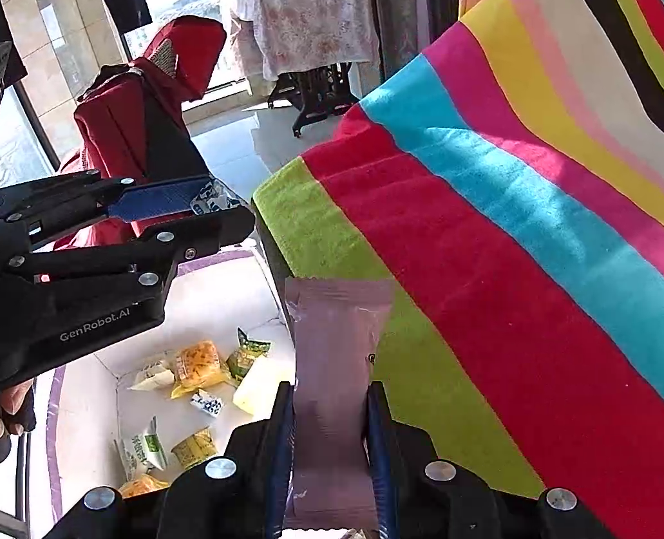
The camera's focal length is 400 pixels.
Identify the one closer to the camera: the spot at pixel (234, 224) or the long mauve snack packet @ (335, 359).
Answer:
Closer: the long mauve snack packet @ (335, 359)
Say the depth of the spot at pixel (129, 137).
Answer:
It's roughly 0.585 metres from the lens.
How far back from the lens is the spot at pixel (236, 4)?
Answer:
About 1.725 metres.
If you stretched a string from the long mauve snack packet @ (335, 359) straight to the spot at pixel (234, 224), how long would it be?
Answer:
I'd say 0.086 metres.
